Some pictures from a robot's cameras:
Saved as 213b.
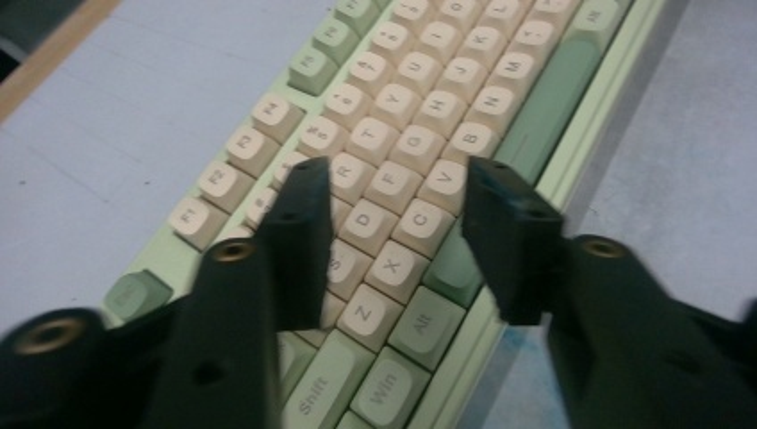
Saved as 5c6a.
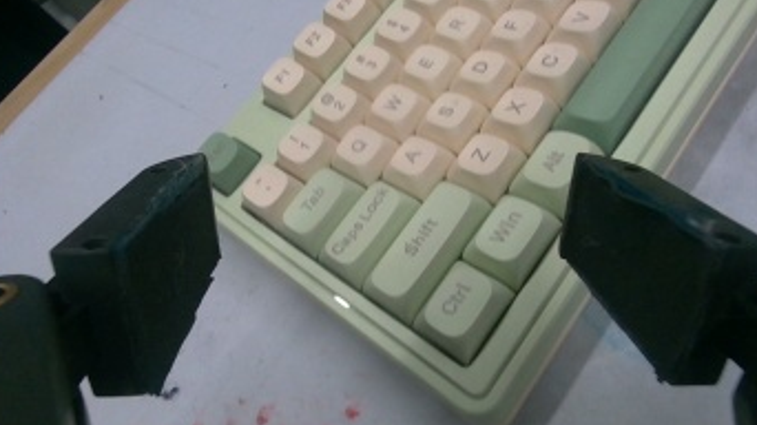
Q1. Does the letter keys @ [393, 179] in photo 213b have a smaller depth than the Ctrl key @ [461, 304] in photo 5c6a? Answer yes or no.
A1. No

